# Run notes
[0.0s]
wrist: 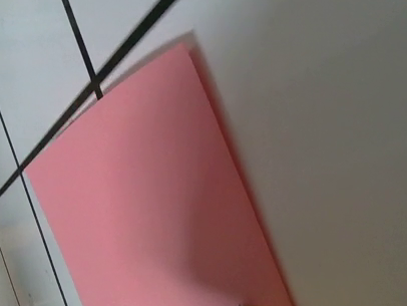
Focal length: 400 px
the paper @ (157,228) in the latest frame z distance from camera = 113 millimetres.
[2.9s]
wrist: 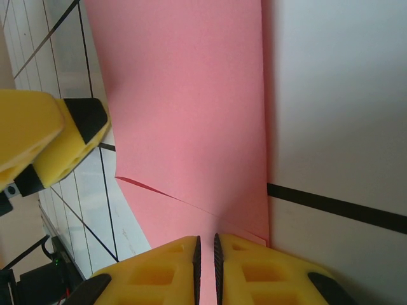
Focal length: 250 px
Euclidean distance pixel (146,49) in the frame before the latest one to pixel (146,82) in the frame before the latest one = 8 millimetres.
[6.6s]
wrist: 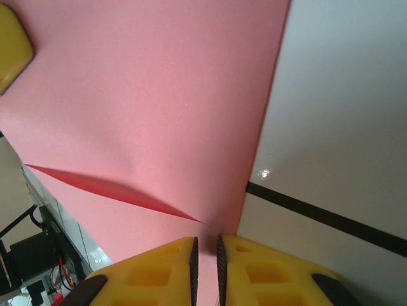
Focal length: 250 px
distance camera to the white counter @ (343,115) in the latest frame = 52 millimetres.
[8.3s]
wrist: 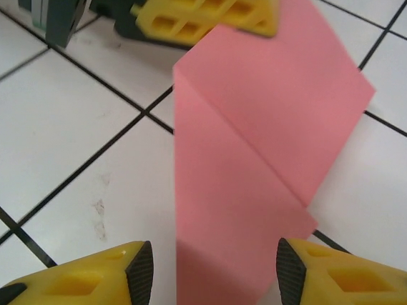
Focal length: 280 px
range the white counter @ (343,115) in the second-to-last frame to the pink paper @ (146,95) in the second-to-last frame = 68 millimetres.
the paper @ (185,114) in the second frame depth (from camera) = 95 millimetres.
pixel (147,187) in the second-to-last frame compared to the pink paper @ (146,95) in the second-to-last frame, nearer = The pink paper @ (146,95) in the second-to-last frame.
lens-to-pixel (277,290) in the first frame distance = 86 millimetres.
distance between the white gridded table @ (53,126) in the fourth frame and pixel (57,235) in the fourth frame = 72 millimetres.
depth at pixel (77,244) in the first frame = 158 millimetres.
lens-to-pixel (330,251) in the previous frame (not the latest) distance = 63 millimetres.
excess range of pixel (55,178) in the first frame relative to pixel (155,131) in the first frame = 55 millimetres.
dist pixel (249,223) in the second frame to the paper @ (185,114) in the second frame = 45 millimetres.
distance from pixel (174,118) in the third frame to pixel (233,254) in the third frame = 49 millimetres.
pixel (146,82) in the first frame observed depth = 104 millimetres.
